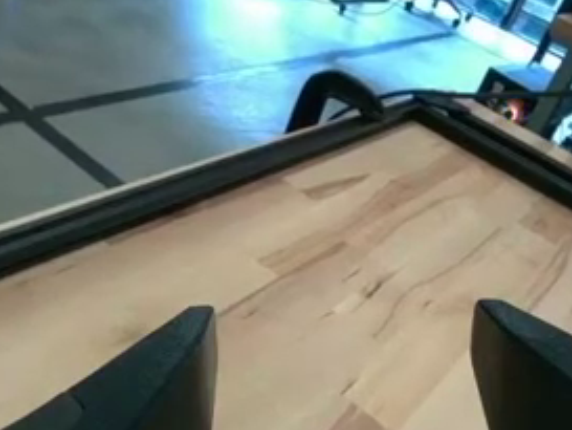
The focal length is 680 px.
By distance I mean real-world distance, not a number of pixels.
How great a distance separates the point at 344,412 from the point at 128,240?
7.44 inches

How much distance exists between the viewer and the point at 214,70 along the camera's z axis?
2940mm

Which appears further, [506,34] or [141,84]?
[506,34]

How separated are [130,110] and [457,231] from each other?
1931mm

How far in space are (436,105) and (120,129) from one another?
1.59 metres

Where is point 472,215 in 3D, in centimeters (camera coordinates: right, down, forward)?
(18.7, 0.0, 68.3)

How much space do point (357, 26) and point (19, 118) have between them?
2537 mm

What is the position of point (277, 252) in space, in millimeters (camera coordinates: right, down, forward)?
(-6, 29, 521)

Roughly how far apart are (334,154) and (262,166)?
0.370ft

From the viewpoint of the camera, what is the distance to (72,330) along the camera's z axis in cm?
38.9

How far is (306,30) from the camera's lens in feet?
12.40

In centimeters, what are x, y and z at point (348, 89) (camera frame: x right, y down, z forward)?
(7.0, -14.0, 75.9)

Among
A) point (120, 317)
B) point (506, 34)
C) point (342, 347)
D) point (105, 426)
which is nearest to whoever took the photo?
point (105, 426)

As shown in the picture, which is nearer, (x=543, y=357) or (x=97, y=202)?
(x=543, y=357)

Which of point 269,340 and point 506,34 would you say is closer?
point 269,340

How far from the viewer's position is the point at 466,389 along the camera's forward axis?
0.46 meters

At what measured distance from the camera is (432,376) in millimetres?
459

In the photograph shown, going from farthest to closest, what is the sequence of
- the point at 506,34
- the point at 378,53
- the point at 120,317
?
the point at 506,34
the point at 378,53
the point at 120,317

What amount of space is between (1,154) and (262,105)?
1144 millimetres

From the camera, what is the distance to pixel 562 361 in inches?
3.20

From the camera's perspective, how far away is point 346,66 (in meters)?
3.45

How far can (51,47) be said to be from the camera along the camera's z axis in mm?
2635

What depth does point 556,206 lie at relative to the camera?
773mm
